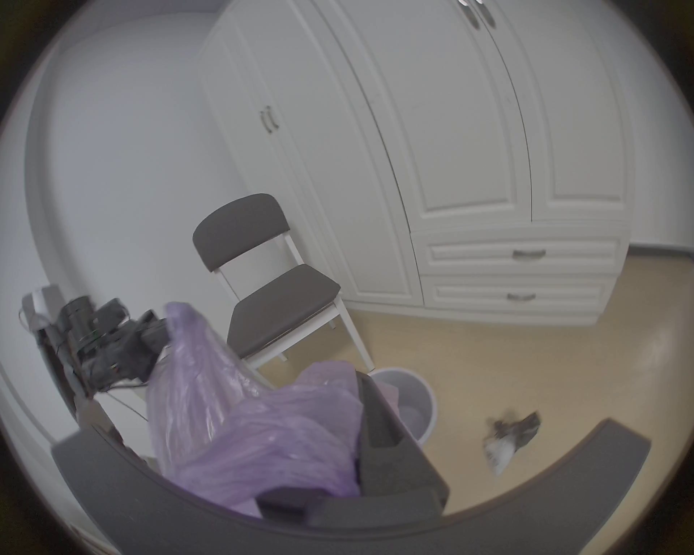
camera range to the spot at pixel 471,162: 406 millimeters.
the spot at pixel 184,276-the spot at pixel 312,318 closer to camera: The spot at pixel 312,318.
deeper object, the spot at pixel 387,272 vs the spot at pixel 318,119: The spot at pixel 387,272.
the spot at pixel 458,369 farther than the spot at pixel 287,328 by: 115 millimeters.
